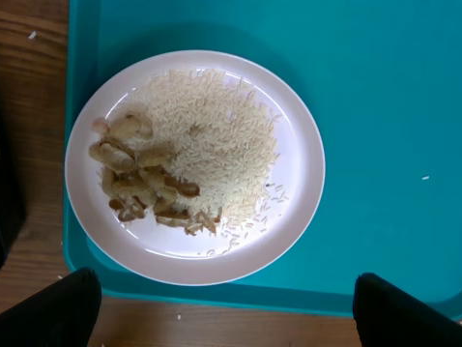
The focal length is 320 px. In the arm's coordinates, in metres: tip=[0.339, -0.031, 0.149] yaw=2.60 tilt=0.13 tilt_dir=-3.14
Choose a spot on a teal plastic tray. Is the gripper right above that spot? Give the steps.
Teal plastic tray: pixel (408, 71)
Spot straight below the gripper: (205, 147)
Gap right in the image ≈ 0.148 m
Gap up in the image ≈ 0.052 m
Image right, in the arm's axes = (cos(yaw), sin(yaw)) = (cos(2.60), sin(2.60)) = (-0.857, 0.516)
Image up, in the arm's axes = (-sin(yaw), cos(yaw)) = (-0.516, -0.857)
Move = gap right × image right + gap up × image up = 0.148 × (-0.857, 0.516) + 0.052 × (-0.516, -0.857) = (-0.154, 0.032) m
New position = tip + move = (0.339, -0.031) + (-0.154, 0.032) = (0.185, 0.001) m
Distance to move = √((-0.154)² + 0.032²) = 0.157 m
Lined up (within 0.02 m)? 0.157 ≥ 0.02, so no
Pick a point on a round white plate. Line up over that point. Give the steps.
Round white plate: pixel (206, 259)
Spot straight below the gripper: (205, 147)
Gap right in the image ≈ 0.000 m
Gap up in the image ≈ -0.104 m
Image right, in the arm's axes = (cos(yaw), sin(yaw)) = (cos(2.60), sin(2.60)) = (-0.857, 0.516)
Image up, in the arm's axes = (-sin(yaw), cos(yaw)) = (-0.516, -0.857)
Move = gap right × image right + gap up × image up = 0.000 × (-0.857, 0.516) + (-0.104) × (-0.516, -0.857) = (0.054, 0.089) m
New position = tip + move = (0.339, -0.031) + (0.054, 0.089) = (0.393, 0.058) m
Distance to move = √(0.054² + 0.089²) = 0.104 m
Lined up already (within 0.02 m)? 0.104 ≥ 0.02, so no
